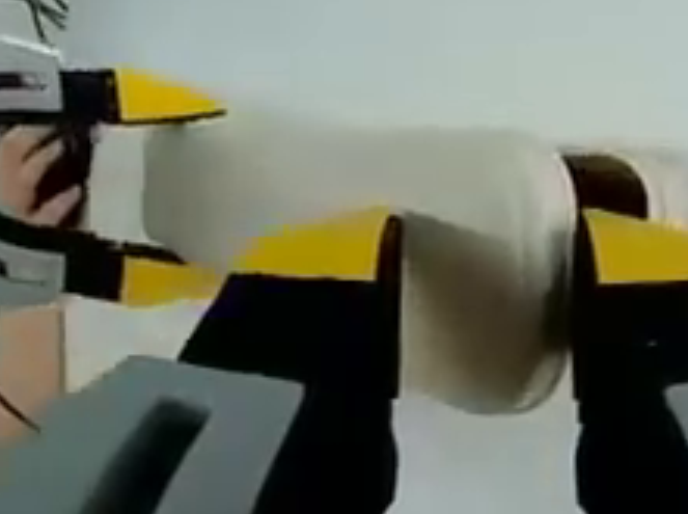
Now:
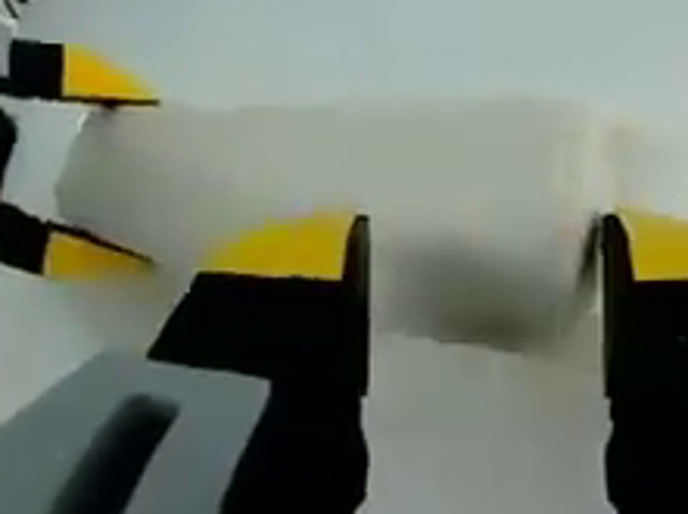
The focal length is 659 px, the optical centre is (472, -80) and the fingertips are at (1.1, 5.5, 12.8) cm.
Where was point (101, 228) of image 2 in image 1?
[180, 246]
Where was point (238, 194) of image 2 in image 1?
[298, 203]
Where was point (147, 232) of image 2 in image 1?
[223, 246]
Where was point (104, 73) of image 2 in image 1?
[161, 90]
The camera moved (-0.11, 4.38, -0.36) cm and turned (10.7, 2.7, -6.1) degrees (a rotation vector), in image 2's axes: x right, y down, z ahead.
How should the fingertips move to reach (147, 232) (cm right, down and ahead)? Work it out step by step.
Same point in image 1: (223, 246)
Lens distortion: noticeable, but triangulation still works here
With the camera's turn undone = (223, 246) rotated by (-10.7, -2.7, 6.1) degrees = (109, 390)
Shift in y = 390 − 232 = 158 px
Pixels from centre = 390 − (-80) = 470 px
Depth = (focal length × move down − pixels from centre × move ahead) / shift = (659 × 4.38 − 470 × (-0.36)) / 158 = (2886.42 − (-169.2)) / 158 = 3055.62 / 158 = 19.3 cm
Right of the camera ≈ -11.4 cm
Down from the camera ≈ 11.0 cm
From the fingertips = (right, down, depth) − fingertips = (-11.4, 11.0, 19.3) − (1.1, 5.5, 12.8) = (-12.5, 5.5, 6.5) cm
Would the fingertips close on that exact spot? no
